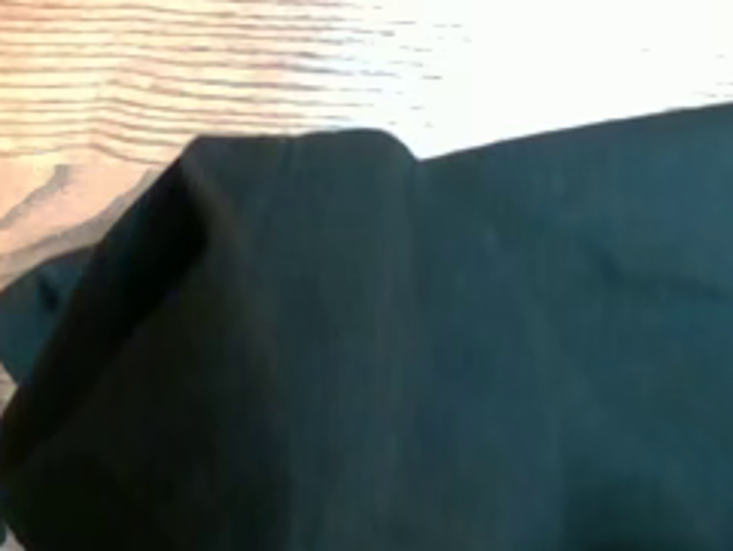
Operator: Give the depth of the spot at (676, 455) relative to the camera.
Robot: 320 mm
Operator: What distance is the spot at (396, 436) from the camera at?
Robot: 288 mm
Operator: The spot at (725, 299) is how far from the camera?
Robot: 321 mm
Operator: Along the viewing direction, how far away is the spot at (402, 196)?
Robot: 308 mm
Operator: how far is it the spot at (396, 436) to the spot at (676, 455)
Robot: 95 mm
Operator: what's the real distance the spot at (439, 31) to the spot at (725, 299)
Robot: 125 mm
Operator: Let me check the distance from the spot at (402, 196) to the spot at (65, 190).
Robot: 112 mm
